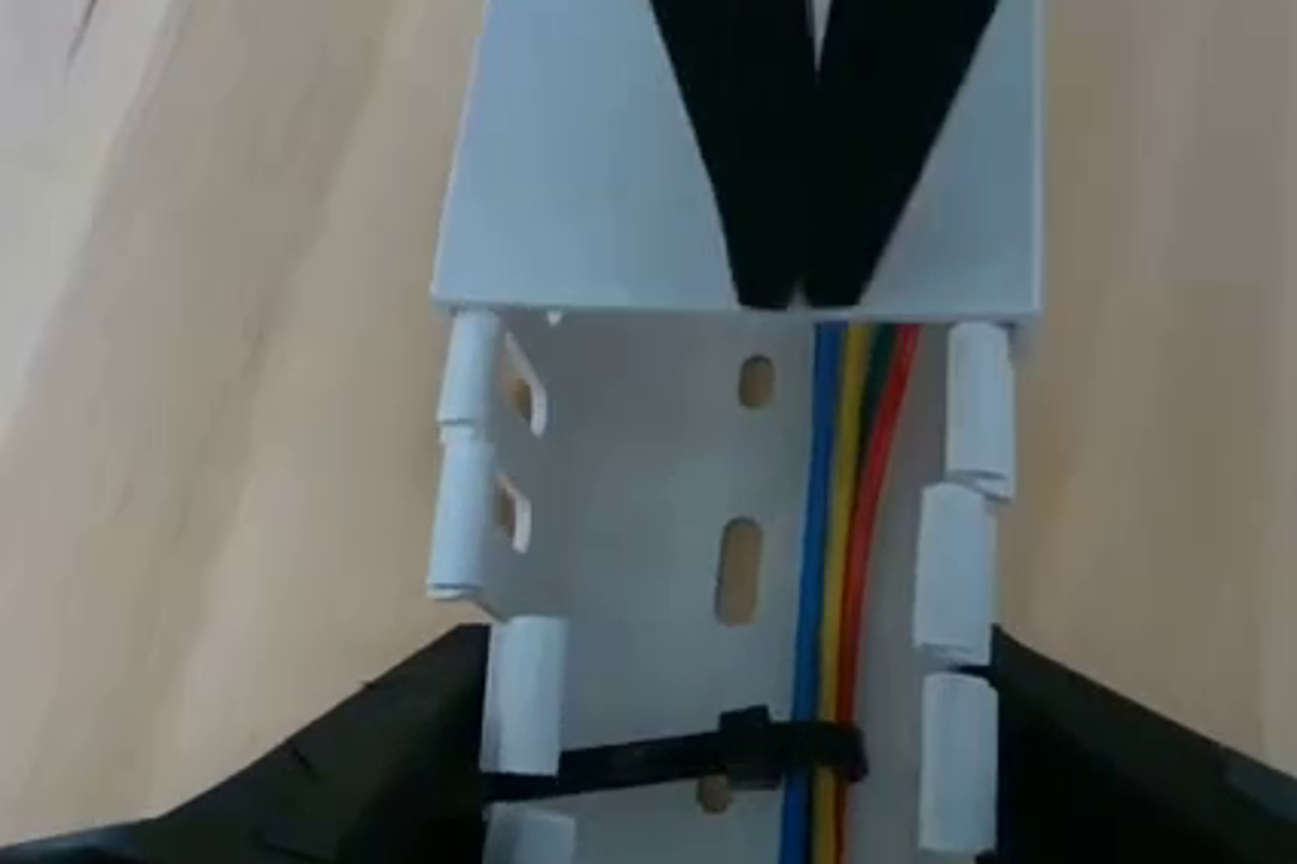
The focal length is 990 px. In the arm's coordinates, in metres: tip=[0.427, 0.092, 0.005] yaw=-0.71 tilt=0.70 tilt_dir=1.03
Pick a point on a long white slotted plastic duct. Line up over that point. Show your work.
Long white slotted plastic duct: pixel (718, 551)
Where the gripper would land: (732, 682)
Gap right in the picture ≈ -0.001 m
Gap up in the picture ≈ 0.016 m
Picture right, in the arm's axes = (cos(yaw), sin(yaw)) = (cos(-0.71), sin(-0.71)) = (0.758, -0.652)
Picture up, in the arm's axes = (-sin(yaw), cos(yaw)) = (0.652, 0.758)
Move = gap right · picture right + gap up · picture up = -0.001 · (0.758, -0.652) + 0.016 · (0.652, 0.758) = (0.010, 0.013) m
New position = tip + move = (0.427, 0.092) + (0.010, 0.013) = (0.437, 0.105) m
Length of the move = √(0.010² + 0.013²) = 0.016 m
Lined up before the move (within 0.02 m)? 0.016 < 0.02, so yes
